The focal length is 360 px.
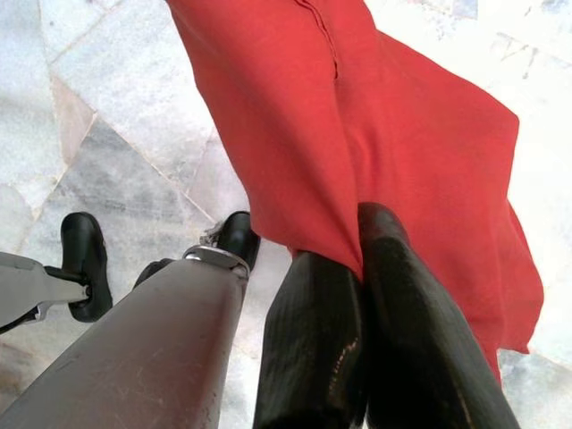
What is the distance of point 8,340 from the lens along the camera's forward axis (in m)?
0.694

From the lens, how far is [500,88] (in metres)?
0.614

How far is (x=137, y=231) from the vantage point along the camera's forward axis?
65.0 cm

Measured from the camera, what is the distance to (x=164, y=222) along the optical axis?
2.126 ft

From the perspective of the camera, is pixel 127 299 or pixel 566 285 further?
pixel 566 285

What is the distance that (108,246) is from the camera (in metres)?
0.654

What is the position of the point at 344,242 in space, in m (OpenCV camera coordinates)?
(0.011, 0.006, 0.067)

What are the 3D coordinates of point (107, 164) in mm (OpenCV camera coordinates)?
(-321, -81, 647)

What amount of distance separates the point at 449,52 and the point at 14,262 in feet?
2.367

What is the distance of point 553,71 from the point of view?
24.00 inches

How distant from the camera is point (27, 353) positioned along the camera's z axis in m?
0.692

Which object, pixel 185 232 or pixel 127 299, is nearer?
pixel 127 299

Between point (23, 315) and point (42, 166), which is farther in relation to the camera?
point (42, 166)

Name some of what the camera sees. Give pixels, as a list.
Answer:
- red cloth [375,116]

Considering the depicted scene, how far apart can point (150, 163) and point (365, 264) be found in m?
0.641

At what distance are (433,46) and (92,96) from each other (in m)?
0.603

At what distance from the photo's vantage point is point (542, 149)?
0.618 metres

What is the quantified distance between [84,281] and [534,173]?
0.799 m
